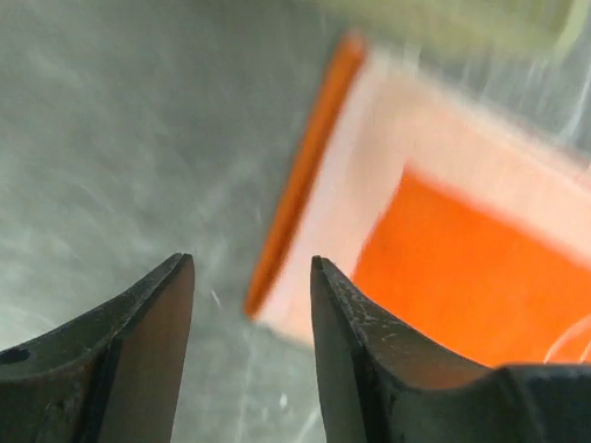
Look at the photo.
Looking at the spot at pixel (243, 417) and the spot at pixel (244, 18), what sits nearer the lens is the spot at pixel (244, 18).
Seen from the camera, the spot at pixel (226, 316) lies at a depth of 290 mm.
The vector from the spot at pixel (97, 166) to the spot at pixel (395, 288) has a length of 197 mm.
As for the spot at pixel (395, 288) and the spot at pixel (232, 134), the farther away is the spot at pixel (395, 288).
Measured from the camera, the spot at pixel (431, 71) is 315 mm away.
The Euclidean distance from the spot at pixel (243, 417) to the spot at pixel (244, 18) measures 231 mm.
